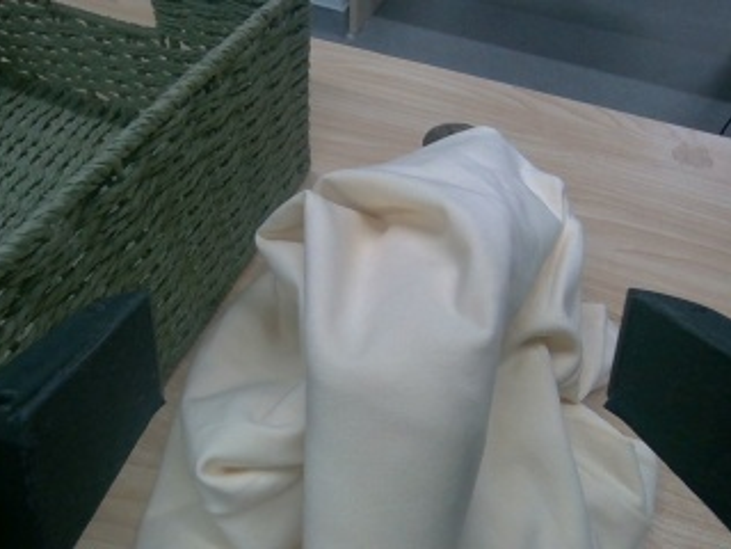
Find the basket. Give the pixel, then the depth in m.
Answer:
(65, 195), 0.132 m

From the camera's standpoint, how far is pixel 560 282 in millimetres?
189

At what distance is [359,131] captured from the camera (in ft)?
1.113

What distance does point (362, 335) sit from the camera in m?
0.139

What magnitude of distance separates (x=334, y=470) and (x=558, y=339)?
10.1 centimetres

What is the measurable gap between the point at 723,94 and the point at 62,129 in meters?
1.646

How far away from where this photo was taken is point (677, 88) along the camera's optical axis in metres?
1.412

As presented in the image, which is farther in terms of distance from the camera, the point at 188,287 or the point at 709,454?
the point at 188,287

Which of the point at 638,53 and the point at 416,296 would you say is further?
the point at 638,53

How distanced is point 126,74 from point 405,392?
0.286 meters

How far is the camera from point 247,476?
14.6cm

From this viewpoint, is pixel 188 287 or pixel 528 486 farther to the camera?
pixel 188 287

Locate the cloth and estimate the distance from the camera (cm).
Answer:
(407, 344), 13.5 cm

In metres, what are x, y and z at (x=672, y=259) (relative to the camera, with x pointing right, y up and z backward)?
(0.173, 0.008, -0.286)

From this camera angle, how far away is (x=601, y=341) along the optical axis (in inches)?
9.13

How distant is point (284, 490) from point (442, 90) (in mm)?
310

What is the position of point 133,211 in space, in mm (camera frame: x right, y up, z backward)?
(-76, 21, -159)

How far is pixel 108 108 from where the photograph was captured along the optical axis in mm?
334

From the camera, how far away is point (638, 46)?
60.32 inches
